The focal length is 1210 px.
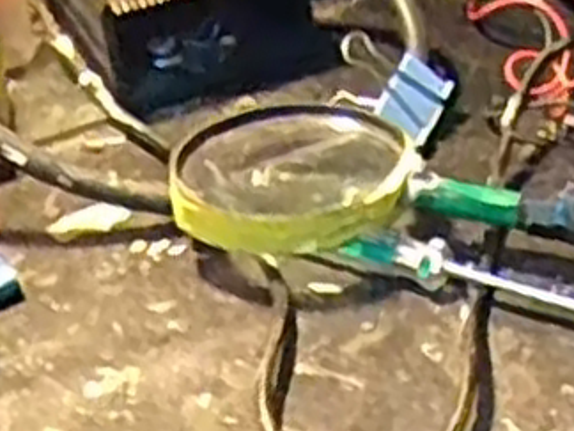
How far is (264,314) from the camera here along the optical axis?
1.459ft

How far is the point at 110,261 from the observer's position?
486 mm

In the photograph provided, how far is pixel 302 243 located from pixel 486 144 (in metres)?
0.124

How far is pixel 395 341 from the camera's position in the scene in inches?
16.82

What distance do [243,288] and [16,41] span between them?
0.234 metres

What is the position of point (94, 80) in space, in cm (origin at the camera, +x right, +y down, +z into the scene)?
(-9.3, -6.5, 59.1)

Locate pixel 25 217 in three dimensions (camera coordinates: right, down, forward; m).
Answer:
(-0.111, 0.001, 0.523)

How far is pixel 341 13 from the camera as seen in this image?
25.48 inches

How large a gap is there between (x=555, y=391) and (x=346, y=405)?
0.224ft

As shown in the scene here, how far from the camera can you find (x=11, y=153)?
49.0 centimetres

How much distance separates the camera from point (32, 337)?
45.0 cm

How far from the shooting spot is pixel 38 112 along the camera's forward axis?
1.953ft

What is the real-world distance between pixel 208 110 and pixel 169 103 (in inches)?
0.83

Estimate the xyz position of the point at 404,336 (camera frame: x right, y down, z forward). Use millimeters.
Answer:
(42, 42, 430)

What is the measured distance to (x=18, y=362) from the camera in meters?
0.441

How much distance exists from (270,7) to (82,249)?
20.4 cm

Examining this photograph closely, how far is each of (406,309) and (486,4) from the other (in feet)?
0.702

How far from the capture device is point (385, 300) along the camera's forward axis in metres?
0.448
